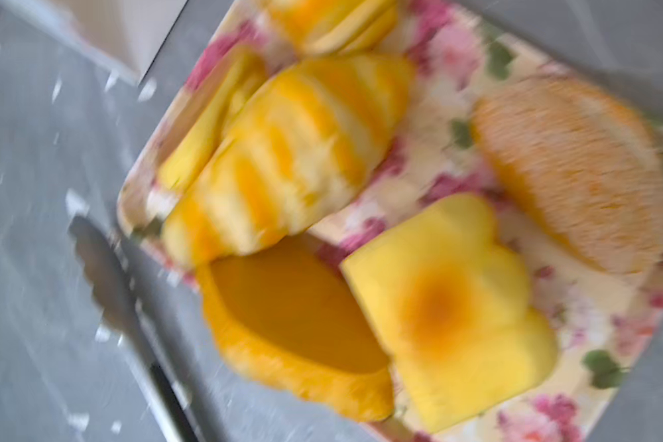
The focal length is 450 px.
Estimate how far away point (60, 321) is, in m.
0.31
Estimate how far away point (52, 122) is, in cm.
33.0
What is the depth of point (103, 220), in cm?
31.4
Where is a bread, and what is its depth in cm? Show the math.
Pixel: (566, 143)
Edges: (532, 217), (636, 112)
Span in the image = sqrt((636 - 532)^2 + (217 - 112)^2) = 148 px
True span: about 6.8 cm
Depth = focal length * true span / span in the image = 450 * 6.8 / 148 = 20.7 cm
